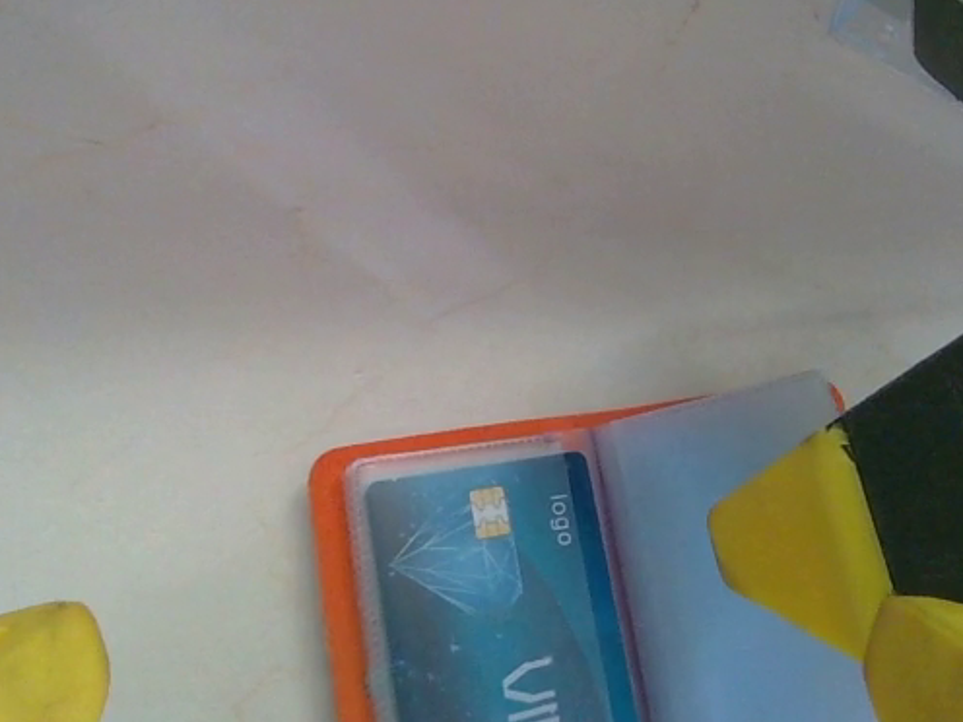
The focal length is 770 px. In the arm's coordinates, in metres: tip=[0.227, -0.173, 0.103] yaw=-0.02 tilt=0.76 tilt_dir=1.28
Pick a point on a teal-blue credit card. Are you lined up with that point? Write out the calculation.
Teal-blue credit card: at (507, 655)
Where the gripper would land, going straight down: (395, 611)
Error right in the picture: about 0.025 m
Error up in the picture: about -0.009 m
Picture right, in the arm's axes = (cos(yaw), sin(yaw)) = (cos(-0.02), sin(-0.02)) = (1.000, -0.020)
Picture up, in the arm's axes = (-sin(yaw), cos(yaw)) = (0.020, 1.000)
Move = error right * picture right + error up * picture up = 0.025 * (1.000, -0.020) + (-0.009) * (0.020, 1.000) = (0.025, -0.009) m
Goal = tip + move = (0.227, -0.173) + (0.025, -0.009) = (0.252, -0.182) m
Distance to move = sqrt(0.025^2 + (-0.009)^2) = 0.027 m
Lined up (within 0.02 m)? 0.027 >= 0.02, so no
